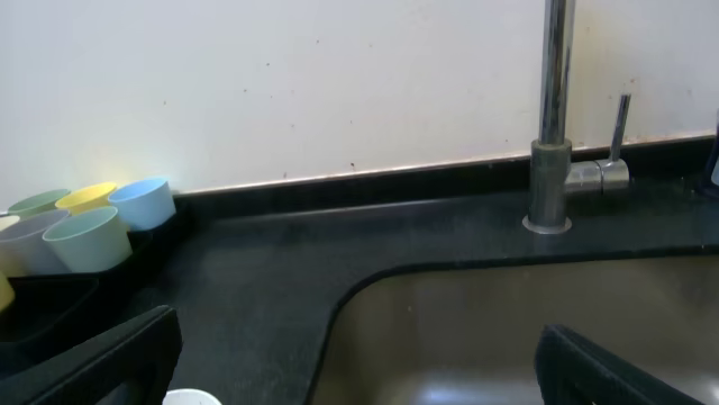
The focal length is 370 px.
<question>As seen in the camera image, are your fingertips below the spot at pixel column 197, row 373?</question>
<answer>No.</answer>
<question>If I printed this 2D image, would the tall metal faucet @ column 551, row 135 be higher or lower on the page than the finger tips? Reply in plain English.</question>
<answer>In the 2D image, the tall metal faucet @ column 551, row 135 appears higher than the finger tips.</answer>
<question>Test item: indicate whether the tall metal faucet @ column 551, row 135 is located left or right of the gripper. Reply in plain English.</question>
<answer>Horizontally, the tall metal faucet @ column 551, row 135 is offset from the gripper to the right.</answer>
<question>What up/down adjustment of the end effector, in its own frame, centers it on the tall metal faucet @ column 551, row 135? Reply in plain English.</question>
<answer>The up/down move of the end effector in its own frame that lines it up with the tall metal faucet @ column 551, row 135 is 0.036 m down.</answer>
